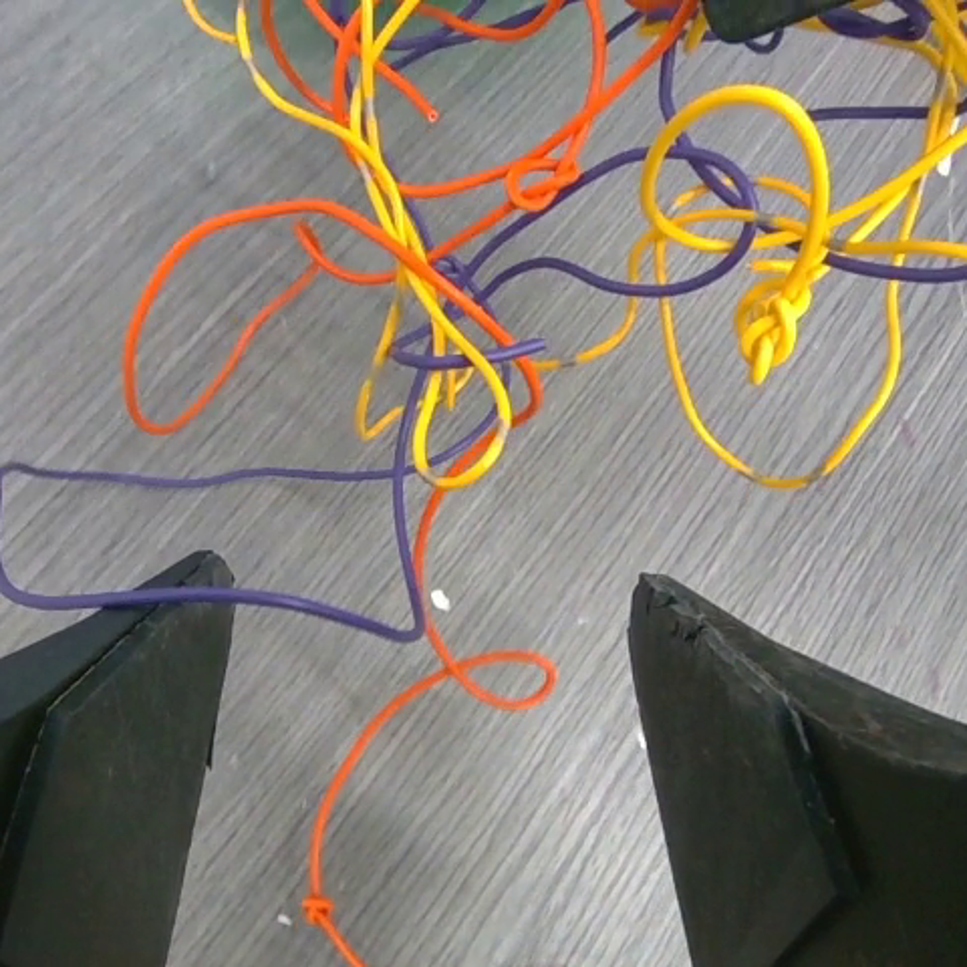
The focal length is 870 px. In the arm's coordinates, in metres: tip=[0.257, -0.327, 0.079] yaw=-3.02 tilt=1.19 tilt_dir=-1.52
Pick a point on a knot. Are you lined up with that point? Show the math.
Knot: at (319, 907)
Where the gripper would land if lowered straight down: (385, 644)
Error right in the picture ≈ -0.014 m
Error up in the picture ≈ -0.060 m
Picture right, in the arm's axes = (cos(yaw), sin(yaw)) = (cos(-3.02), sin(-3.02)) = (-0.993, -0.121)
Picture up, in the arm's axes = (-sin(yaw), cos(yaw)) = (0.121, -0.993)
Move = error right × picture right + error up × picture up = -0.014 × (-0.993, -0.121) + (-0.060) × (0.121, -0.993) = (0.007, 0.061) m
Target = tip + move = (0.257, -0.327) + (0.007, 0.061) = (0.264, -0.266) m
Distance to move = √(0.007² + 0.061²) = 0.061 m
Lined up (within 0.02 m)? 0.061 ≥ 0.02, so no
